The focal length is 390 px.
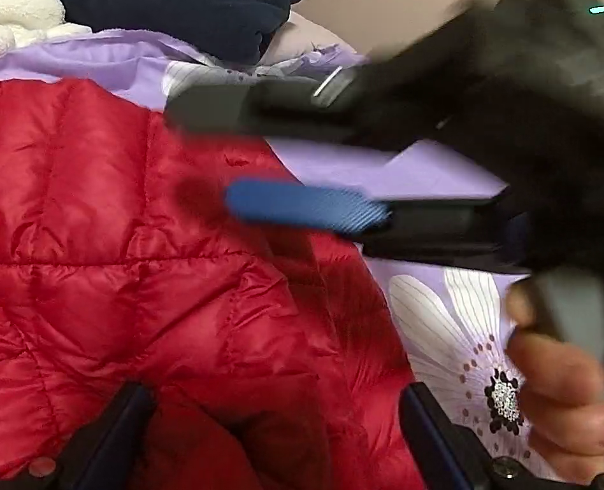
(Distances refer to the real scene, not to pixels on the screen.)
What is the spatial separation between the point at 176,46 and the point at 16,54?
0.655 feet

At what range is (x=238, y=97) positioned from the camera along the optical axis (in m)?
0.084

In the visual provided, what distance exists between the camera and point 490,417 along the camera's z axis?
0.239m

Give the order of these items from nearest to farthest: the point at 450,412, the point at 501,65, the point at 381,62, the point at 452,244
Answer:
the point at 501,65, the point at 381,62, the point at 452,244, the point at 450,412

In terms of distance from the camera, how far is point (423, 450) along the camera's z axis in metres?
0.091

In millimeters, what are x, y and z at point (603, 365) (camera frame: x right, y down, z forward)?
(89, 32, 85)

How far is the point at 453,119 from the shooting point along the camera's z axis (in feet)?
0.235

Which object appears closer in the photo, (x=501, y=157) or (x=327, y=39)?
(x=501, y=157)

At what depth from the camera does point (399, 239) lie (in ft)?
0.489

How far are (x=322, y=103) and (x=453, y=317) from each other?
26.2 centimetres

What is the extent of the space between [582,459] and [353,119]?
0.404 feet

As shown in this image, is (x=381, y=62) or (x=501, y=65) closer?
(x=501, y=65)

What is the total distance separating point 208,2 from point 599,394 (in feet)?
1.720

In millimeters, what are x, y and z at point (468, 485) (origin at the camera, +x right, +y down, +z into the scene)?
(37, 50, 66)

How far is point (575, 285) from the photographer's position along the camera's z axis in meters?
0.094

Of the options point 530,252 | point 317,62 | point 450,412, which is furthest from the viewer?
point 317,62

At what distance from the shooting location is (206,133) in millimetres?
83

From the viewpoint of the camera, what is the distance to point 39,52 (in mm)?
329

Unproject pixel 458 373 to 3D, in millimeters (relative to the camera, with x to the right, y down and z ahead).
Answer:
(115, 91, 257)

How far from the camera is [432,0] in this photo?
0.829 m

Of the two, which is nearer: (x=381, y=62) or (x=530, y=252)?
(x=381, y=62)

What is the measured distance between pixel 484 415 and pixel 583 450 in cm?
16.9

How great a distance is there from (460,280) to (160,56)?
1.425 ft
